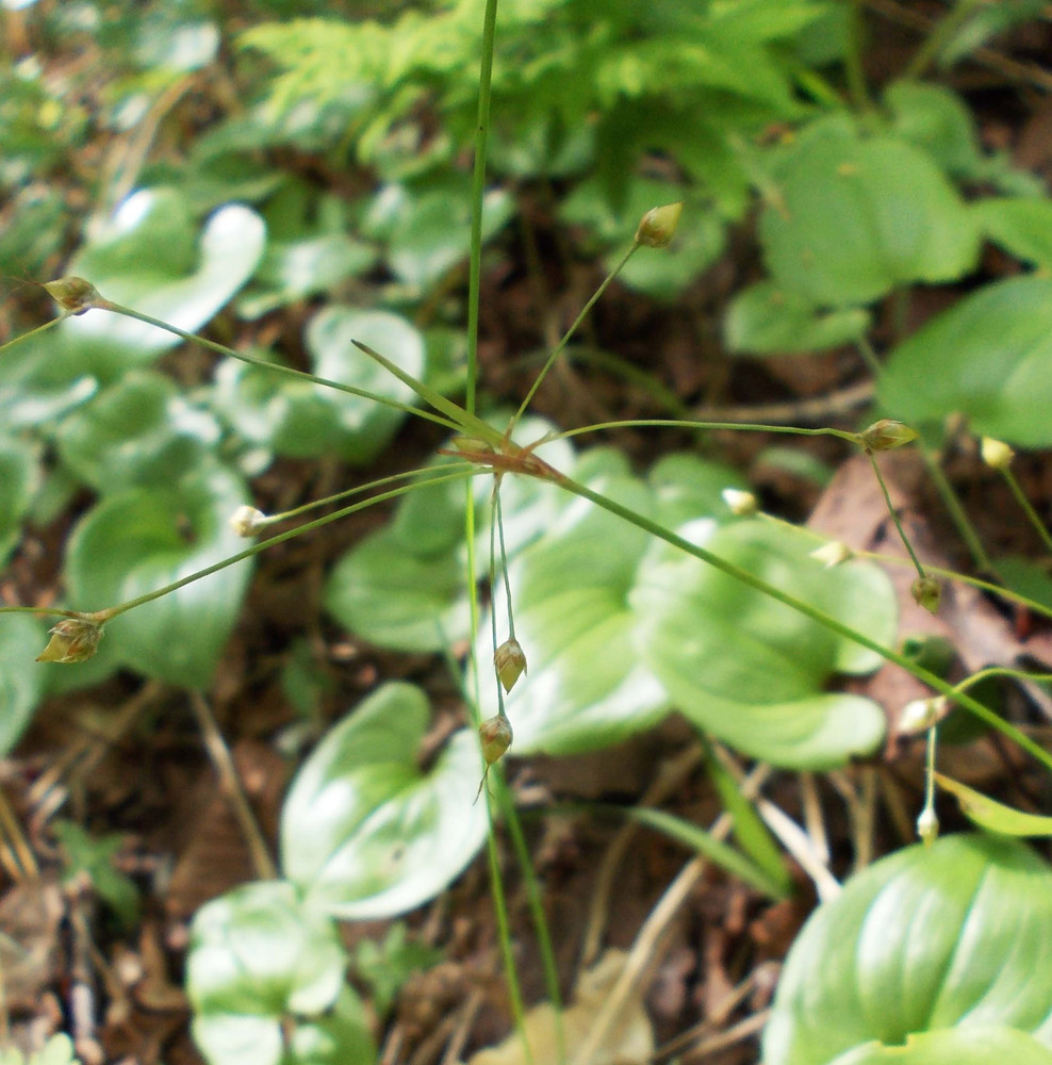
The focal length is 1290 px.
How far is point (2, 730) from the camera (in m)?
0.137
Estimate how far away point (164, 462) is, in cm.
15.5
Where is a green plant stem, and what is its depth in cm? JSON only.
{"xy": [256, 550], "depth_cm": 7.6}
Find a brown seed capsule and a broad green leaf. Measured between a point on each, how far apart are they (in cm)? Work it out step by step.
Brown seed capsule: pixel (71, 641), depth: about 7.8 cm
Broad green leaf: pixel (576, 633), depth: about 12.0 cm
Gap across the image: about 3.2 cm
Depth gap = 12.0 - 7.8 = 4.2 cm
Distance = sqrt(gap across the image^2 + depth gap^2) = sqrt(3.2^2 + 4.2^2) = 5.3 cm
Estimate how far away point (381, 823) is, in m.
0.122
